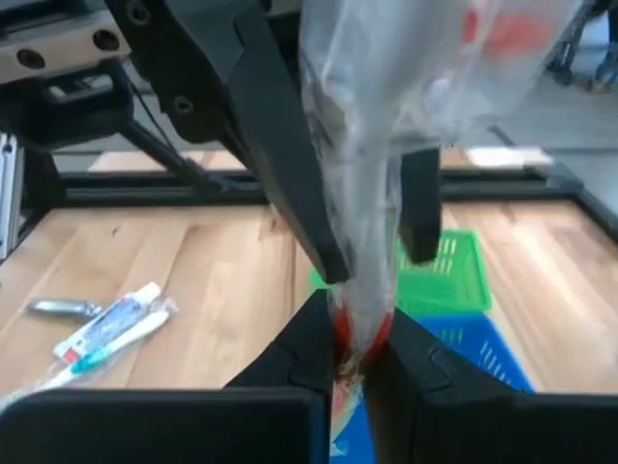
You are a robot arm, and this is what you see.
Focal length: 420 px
Compare the depth of pixel (95, 66) and pixel (17, 246); which is closer to the camera?
Closer: pixel (95, 66)
camera to pixel (115, 375) distance pls
Roughly 35.2 cm from the viewpoint.
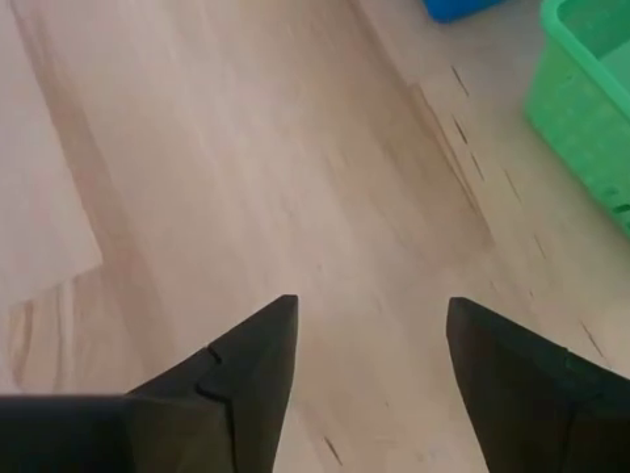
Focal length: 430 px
camera to pixel (597, 233) distance pls
Roughly 15.3 cm from the viewpoint.
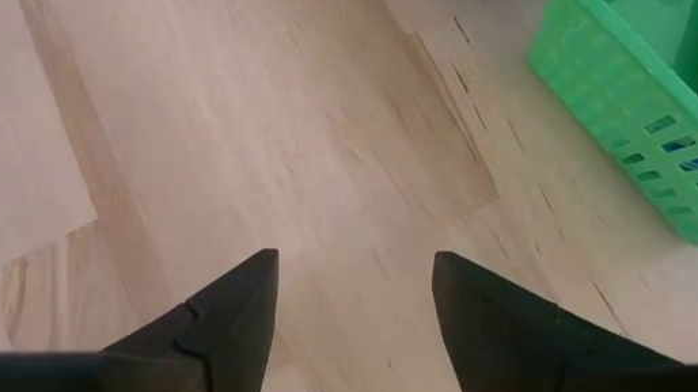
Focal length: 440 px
camera to pixel (634, 130) distance pls
Roughly 13.8 cm from the viewpoint.
